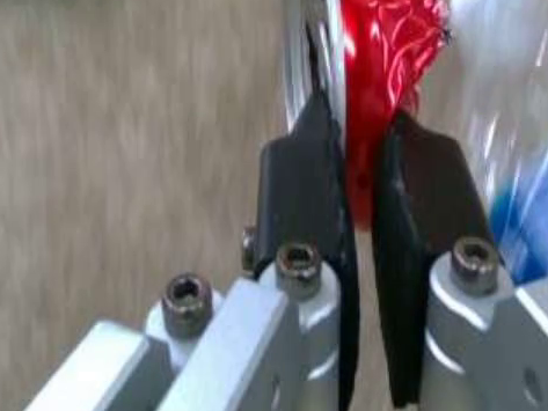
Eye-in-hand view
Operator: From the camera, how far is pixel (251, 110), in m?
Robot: 0.207 meters.
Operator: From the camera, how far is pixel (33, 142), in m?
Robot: 0.192 meters.
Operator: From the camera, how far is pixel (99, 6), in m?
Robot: 0.225 meters.
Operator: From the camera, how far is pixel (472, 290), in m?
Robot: 0.085 meters.
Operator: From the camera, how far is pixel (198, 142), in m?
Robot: 0.198 meters.
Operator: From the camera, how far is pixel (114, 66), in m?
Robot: 0.211 meters.
